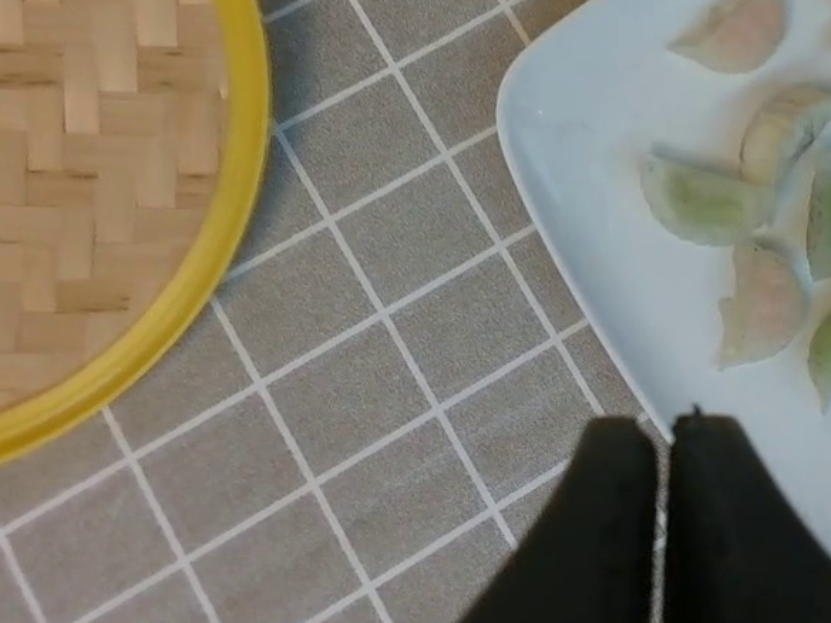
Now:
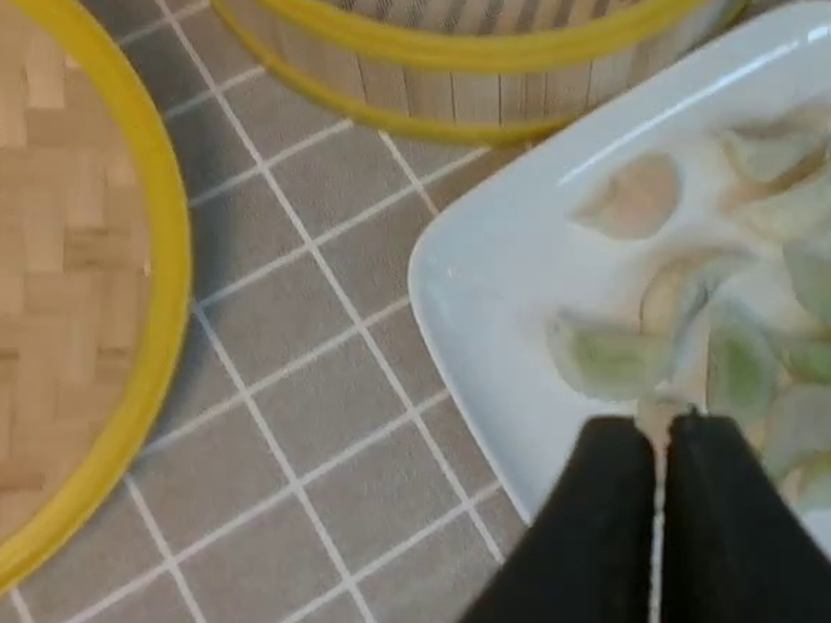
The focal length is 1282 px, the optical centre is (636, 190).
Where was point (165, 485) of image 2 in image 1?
[251, 309]
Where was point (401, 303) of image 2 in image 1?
[488, 132]
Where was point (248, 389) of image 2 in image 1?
[332, 215]
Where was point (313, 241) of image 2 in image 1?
[396, 63]
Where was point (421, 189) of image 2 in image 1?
[510, 11]
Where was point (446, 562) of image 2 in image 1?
[534, 395]
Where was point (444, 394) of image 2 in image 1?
[531, 230]
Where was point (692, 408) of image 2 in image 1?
[791, 256]
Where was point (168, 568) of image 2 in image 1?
[257, 390]
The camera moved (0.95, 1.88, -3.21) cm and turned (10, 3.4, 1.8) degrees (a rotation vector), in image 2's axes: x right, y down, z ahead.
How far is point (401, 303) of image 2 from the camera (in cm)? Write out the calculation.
In image 1: (488, 132)
Lens distortion: small
Corrected for the turn = (488, 132) rotated by (-10, -3.4, -1.8) degrees = (410, 363)
Parallax in y = 363 - 303 = 60 px
Pixels from centre = 363 - 190 = 173 px
Depth = (focal length · move down - pixels from centre · move ahead) / parallax = (1282 · 1.88 - 173 · (-3.21)) / 60 = (2410.16 - (-555.33)) / 60 = 2965.49 / 60 = 49.4 cm
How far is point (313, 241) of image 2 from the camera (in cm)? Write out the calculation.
In image 1: (396, 63)
Lens distortion: small
Corrected for the turn = (396, 63) rotated by (-10, -3.4, -1.8) degrees = (316, 296)
Parallax in y = 296 - 241 = 55 px
Pixels from centre = 296 - 190 = 106 px
Depth = (focal length · move down - pixels from centre · move ahead) / parallax = (1282 · 1.88 - 106 · (-3.21)) / 55 = (2410.16 - (-340.26)) / 55 = 2750.42 / 55 = 50.0 cm
